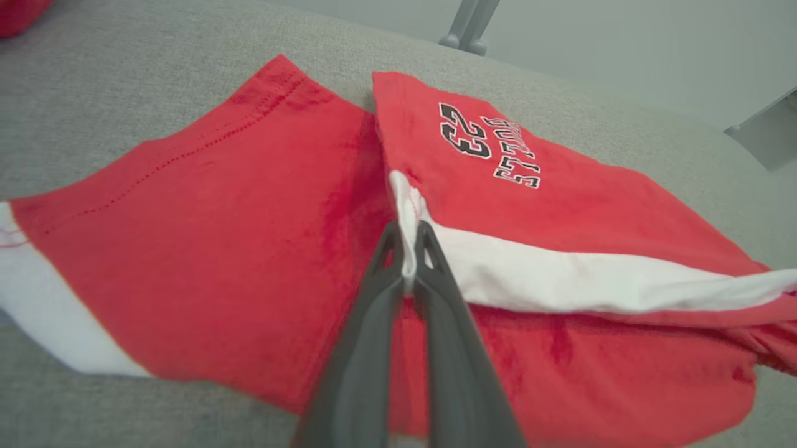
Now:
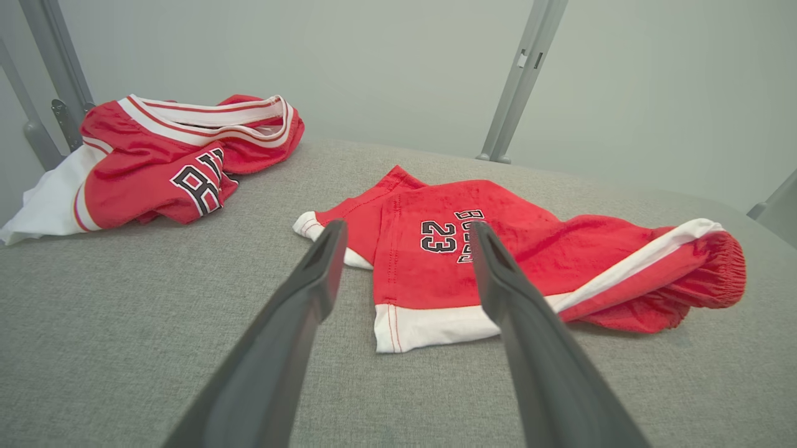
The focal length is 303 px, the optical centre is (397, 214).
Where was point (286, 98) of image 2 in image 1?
out of view
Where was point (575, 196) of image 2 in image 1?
[588, 127]
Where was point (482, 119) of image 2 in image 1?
out of view
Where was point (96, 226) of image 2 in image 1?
out of view
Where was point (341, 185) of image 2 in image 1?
[141, 101]
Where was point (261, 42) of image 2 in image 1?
out of view
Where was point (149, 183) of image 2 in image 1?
out of view
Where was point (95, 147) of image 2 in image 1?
out of view
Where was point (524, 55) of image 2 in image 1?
out of view
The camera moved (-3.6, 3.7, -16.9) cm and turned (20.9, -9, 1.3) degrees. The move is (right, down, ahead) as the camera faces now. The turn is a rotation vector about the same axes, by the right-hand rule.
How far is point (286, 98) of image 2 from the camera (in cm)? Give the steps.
Match in image 1: out of view, so can't triangulate
Depth ≈ 66.8 cm
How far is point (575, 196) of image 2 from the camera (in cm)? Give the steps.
Match in image 1: (588, 127)
Lens distortion: small
Without the rotation = (588, 127) rotated by (-20.9, 9, -1.3) degrees = (651, 231)
Shift in x = 651 - 575 = 76 px
Pixels from centre = 651 - 397 = 254 px
Depth = (focal length × move right - pixels from centre × move ahead) / shift = (303 × (-3.6) - 254 × (-16.9)) / 76 = (-1090.8 - (-4292.6)) / 76 = 3201.8 / 76 = 42.1 cm
